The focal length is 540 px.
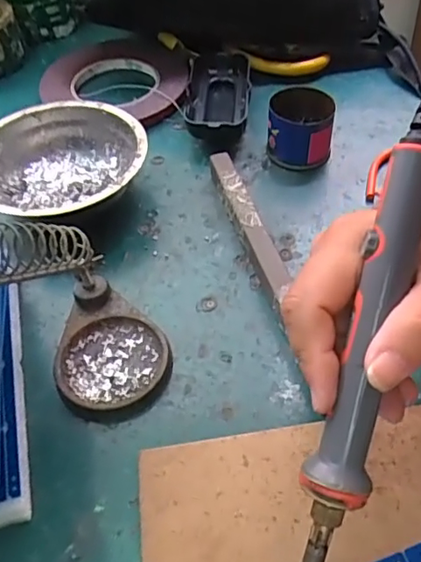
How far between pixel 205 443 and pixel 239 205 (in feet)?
0.559

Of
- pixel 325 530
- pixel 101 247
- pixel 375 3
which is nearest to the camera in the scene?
pixel 325 530

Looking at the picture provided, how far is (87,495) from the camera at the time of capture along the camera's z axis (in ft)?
0.923

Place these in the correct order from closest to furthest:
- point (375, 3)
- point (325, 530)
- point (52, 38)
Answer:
1. point (325, 530)
2. point (375, 3)
3. point (52, 38)

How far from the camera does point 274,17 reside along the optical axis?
0.505m

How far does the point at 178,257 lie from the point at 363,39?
11.48 inches

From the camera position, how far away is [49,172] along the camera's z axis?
421 millimetres

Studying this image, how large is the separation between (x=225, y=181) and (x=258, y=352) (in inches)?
5.48

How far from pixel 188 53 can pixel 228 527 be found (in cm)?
42.2

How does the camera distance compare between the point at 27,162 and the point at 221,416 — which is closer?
the point at 221,416

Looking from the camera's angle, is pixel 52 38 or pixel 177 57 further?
pixel 52 38

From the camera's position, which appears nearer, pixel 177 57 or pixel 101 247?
pixel 101 247

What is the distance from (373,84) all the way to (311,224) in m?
0.191

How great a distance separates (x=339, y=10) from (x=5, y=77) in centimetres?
32.0

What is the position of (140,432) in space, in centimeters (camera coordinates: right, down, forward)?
(-3.9, 8.4, 30.1)

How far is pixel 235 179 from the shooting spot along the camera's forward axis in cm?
39.7

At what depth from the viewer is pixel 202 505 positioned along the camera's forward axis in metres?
0.270

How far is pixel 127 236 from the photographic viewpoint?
399mm

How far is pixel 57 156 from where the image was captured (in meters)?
0.444

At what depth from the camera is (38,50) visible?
568 millimetres

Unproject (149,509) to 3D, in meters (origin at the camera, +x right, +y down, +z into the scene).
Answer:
(-0.031, 0.115, 0.272)

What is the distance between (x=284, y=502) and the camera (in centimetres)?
26.8

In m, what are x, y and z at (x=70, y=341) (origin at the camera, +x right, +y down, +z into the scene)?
(-0.085, 0.037, 0.334)
